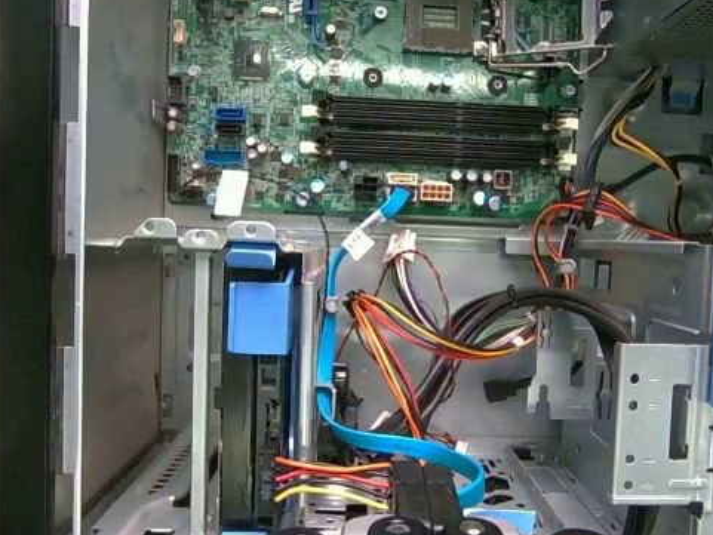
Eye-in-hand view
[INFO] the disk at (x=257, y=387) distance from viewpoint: 8.6 inches
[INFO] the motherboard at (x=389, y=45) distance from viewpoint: 13.6 inches
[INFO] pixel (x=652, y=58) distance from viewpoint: 12.4 inches
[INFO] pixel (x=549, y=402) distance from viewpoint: 12.4 inches
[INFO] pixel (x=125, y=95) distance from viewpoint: 11.7 inches
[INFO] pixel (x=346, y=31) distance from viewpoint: 13.6 inches
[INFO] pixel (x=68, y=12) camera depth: 7.8 inches
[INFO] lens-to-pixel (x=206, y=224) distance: 14.2 inches
